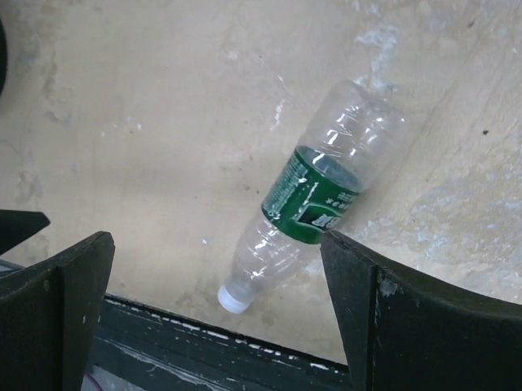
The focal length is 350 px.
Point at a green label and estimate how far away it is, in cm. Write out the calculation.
Location: (306, 204)
Endpoints: (287, 235), (333, 161)
Size in pixels = sqrt((333 - 287)^2 + (235 - 161)^2) = 87 px
Physical size: about 6.6 cm
Depth = focal length * physical size / size in pixels = 350 * 6.6 / 87 = 26.6 cm
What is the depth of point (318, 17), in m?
0.302
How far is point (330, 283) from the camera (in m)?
0.139
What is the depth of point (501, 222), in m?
0.245
